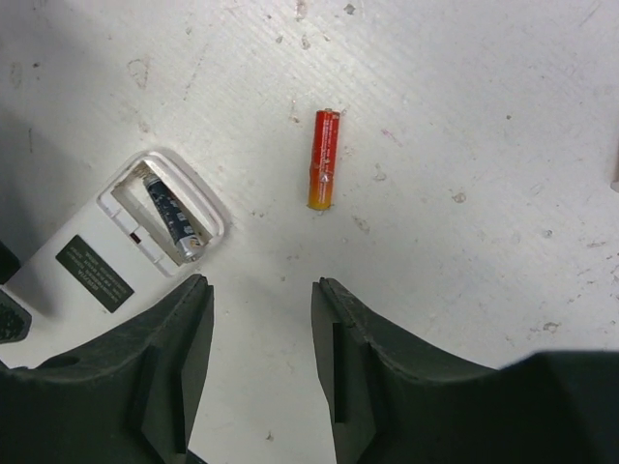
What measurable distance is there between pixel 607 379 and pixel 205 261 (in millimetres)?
182

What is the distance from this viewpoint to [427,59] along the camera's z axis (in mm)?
181

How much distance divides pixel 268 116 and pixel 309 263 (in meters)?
0.071

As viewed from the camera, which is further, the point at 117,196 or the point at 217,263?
the point at 217,263

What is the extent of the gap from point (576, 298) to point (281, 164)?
0.494ft

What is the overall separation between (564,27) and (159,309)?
0.191m

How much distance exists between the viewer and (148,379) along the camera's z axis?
0.070 metres

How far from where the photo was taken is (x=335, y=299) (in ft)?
0.386

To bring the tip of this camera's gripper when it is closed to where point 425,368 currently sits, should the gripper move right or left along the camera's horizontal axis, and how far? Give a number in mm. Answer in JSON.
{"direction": "right", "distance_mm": 36}

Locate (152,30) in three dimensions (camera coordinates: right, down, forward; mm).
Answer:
(-69, -89, 177)

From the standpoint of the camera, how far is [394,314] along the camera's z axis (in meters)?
0.208

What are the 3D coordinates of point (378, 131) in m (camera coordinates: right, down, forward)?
(0.030, -0.044, 0.188)

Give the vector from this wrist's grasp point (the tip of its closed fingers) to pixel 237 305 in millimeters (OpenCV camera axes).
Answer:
(-19, 19, 59)

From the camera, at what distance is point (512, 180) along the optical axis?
7.61 inches

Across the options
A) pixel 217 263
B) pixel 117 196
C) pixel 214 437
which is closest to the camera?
pixel 117 196

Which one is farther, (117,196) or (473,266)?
(473,266)

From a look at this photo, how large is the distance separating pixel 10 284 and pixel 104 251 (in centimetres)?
5.7

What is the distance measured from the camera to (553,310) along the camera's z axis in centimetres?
20.8

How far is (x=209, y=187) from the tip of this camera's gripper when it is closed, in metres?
0.067

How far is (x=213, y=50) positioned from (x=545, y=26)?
13.8 cm

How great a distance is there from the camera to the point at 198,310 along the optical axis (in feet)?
0.394

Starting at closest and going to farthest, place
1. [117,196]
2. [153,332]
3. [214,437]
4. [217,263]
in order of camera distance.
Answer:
1. [153,332]
2. [117,196]
3. [217,263]
4. [214,437]

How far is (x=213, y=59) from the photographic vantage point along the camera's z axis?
18.0 centimetres

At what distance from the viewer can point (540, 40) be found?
0.180m

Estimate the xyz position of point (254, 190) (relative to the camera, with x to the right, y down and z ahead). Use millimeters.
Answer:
(-26, -19, 194)

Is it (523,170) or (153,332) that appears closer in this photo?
(153,332)

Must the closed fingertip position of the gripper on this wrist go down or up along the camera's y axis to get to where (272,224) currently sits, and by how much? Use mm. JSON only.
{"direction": "up", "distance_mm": 21}
